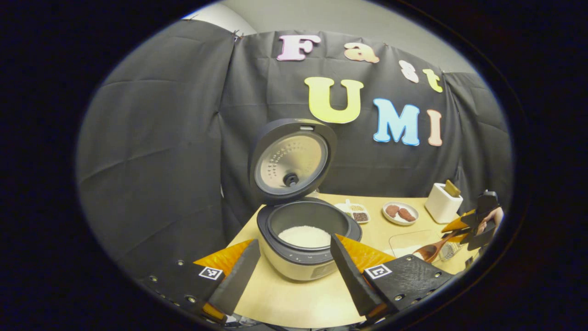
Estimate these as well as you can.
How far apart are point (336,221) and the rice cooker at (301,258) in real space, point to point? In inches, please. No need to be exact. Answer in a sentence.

Going straight from point (336,221) to the rice cooker at (301,258) covers 8 inches.

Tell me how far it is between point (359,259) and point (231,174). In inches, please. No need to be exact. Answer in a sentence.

The distance separating point (359,259) and point (231,174) is roughly 37 inches.

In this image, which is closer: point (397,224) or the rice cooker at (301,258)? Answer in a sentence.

Looking at point (397,224) and the rice cooker at (301,258), what sits nearer the lens is the rice cooker at (301,258).

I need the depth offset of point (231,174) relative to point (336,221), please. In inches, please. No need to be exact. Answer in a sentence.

The additional distance from the camera to point (231,174), beyond point (336,221), is 20 inches.

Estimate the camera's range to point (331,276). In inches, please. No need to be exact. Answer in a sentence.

Looking through the camera, point (331,276) is about 12 inches away.

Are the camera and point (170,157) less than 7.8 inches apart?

No.

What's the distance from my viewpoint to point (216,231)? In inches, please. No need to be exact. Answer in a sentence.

The photo places point (216,231) at a depth of 30 inches.

